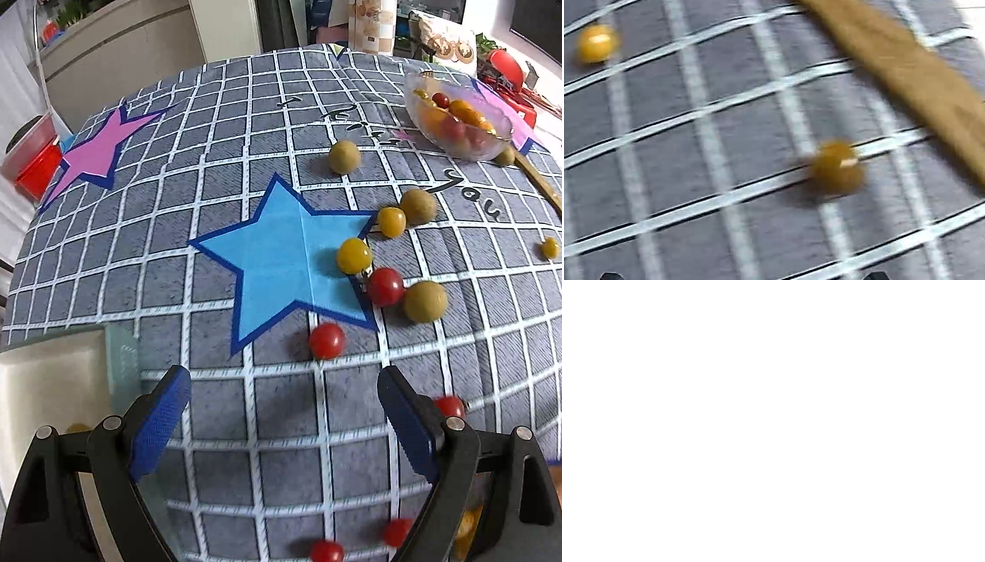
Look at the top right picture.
2 inches of clearance, enough for the brownish fruit at <835, 166>? Answer yes or no.
=> yes
Estimate, in the real 3D scene, the distance from the brownish fruit at <835, 166> to the long wooden strip at <815, 0>.
=> I get 3.6 inches.
I need to know which is nearer the camera, the brownish fruit at <835, 166> or the long wooden strip at <815, 0>.
=> The brownish fruit is in front.
